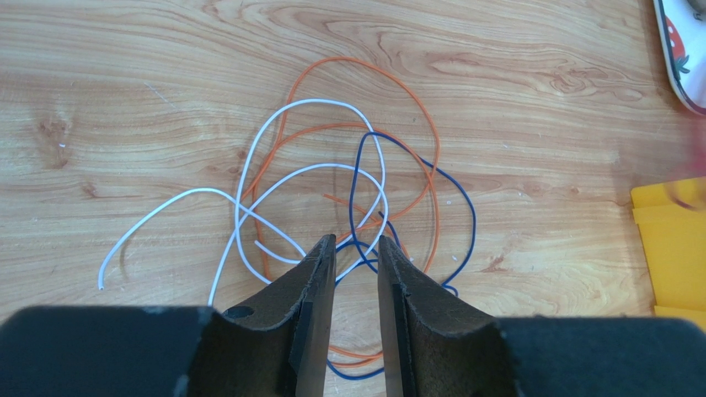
Is the fingertip distance to the yellow bin located at (673, 225) shorter than 800 millimetres?
yes
